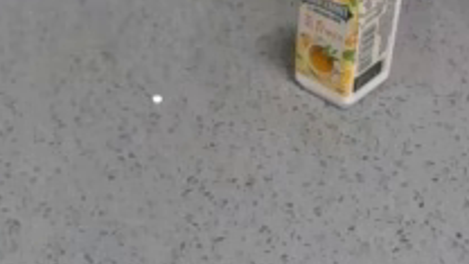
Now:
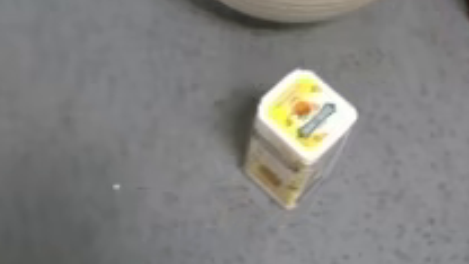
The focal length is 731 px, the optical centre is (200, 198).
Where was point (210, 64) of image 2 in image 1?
[255, 12]
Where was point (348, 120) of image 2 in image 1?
out of view
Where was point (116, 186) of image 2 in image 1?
[156, 98]
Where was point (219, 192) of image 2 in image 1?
[269, 100]
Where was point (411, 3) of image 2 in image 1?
out of view
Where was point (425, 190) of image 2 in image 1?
out of view
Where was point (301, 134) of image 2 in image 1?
out of view
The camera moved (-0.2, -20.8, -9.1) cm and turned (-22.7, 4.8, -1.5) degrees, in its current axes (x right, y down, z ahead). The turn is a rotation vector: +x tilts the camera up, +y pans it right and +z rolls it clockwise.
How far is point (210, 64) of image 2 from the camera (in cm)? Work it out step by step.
Match in image 1: (255, 12)
Lens distortion: small
Without the rotation = (255, 12) rotated by (22.7, -4.8, 1.5) degrees = (208, -350)
Disparity in y = -350 - 64 = -414 px
Pixels from centre = -350 - 198 = -548 px
Depth = (focal length * move down - pixels from centre * move ahead) / disparity = (731 * (-20.8) - (-548) * (-9.1)) / (-414) = (-15204.8 - 4986.8) / (-414) = -20191.6 / (-414) = 48.8 cm
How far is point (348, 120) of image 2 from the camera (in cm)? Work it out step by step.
Match in image 1: out of view, so can't triangulate
Estimated depth: about 38.8 cm
